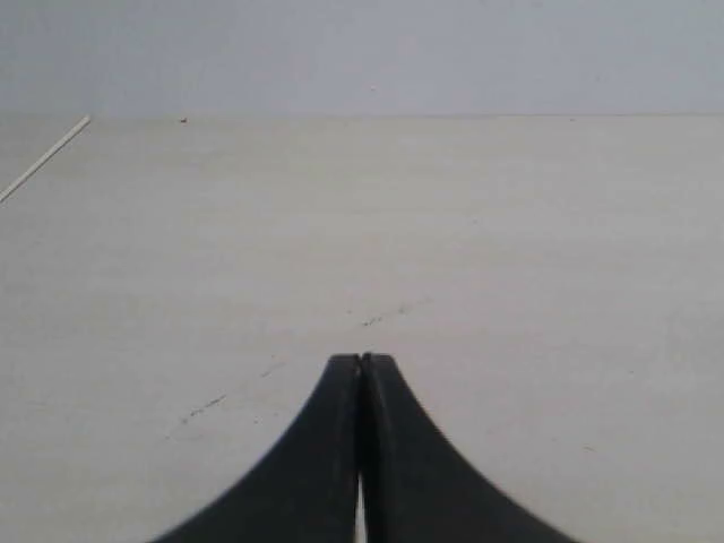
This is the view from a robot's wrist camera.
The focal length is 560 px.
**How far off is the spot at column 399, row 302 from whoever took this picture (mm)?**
approximately 385 millimetres

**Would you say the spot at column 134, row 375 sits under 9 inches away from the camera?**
no

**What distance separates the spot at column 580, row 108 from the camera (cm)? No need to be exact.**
approximately 61 centimetres

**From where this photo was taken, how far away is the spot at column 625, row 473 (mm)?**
approximately 280 millimetres

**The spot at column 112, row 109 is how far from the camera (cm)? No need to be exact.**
approximately 63 centimetres

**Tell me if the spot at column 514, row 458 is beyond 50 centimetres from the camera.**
no

